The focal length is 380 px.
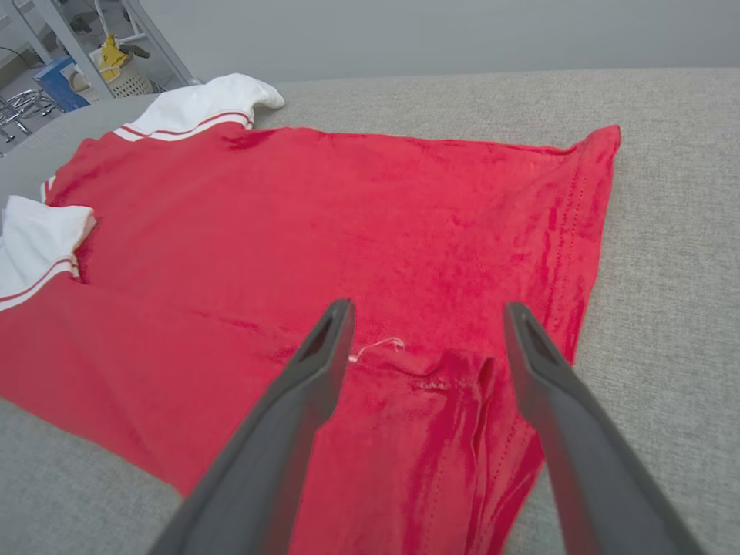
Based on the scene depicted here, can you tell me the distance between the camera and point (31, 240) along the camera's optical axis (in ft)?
0.978

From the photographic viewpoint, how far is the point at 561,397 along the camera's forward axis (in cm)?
7.3

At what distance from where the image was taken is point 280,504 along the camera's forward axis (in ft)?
0.212

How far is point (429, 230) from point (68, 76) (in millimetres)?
1871

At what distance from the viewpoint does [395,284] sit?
19.1 centimetres

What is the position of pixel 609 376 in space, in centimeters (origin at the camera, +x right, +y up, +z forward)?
(9.3, -3.9, 13.8)

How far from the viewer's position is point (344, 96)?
0.328 metres

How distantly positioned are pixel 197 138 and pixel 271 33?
378 millimetres

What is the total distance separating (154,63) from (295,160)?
1.583 m

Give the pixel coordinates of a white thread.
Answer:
(376, 346)

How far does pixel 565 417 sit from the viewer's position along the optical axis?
2.74 inches

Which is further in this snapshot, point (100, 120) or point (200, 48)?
point (200, 48)

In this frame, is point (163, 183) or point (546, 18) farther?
point (546, 18)

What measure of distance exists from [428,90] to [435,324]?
21.3 cm

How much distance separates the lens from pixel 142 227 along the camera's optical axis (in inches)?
11.54

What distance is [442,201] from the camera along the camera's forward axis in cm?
21.2

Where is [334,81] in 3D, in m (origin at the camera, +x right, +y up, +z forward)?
(-0.033, 0.185, 0.361)

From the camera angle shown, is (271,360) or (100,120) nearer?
(271,360)
